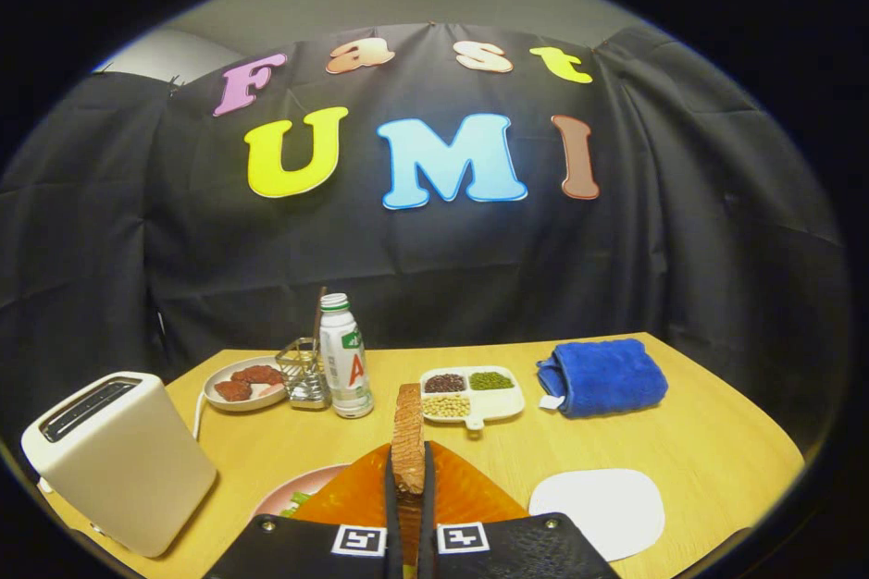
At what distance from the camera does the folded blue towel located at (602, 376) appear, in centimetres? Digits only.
36.0

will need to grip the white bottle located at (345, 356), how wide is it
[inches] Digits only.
2.4

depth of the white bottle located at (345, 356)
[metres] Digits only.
0.393

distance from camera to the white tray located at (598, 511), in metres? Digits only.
0.199

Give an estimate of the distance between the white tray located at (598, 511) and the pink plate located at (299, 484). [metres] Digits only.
0.304

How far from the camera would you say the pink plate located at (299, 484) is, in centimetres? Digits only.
25.5

